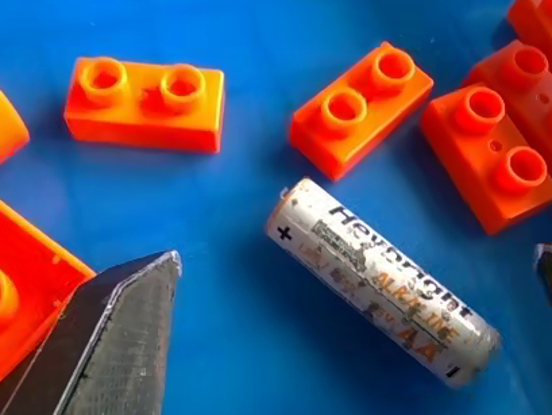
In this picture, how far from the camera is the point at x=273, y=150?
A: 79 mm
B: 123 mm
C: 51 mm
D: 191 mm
B
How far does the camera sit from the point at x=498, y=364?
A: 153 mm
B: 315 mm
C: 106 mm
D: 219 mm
C
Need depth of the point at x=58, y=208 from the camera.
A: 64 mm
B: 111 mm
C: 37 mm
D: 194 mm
B
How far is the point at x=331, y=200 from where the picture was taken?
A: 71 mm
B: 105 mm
B
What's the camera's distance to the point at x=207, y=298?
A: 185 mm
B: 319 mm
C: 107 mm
C
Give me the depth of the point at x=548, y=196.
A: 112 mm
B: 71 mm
A
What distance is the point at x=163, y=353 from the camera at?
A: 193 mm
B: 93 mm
B
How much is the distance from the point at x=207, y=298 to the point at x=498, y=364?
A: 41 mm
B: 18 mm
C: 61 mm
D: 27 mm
C
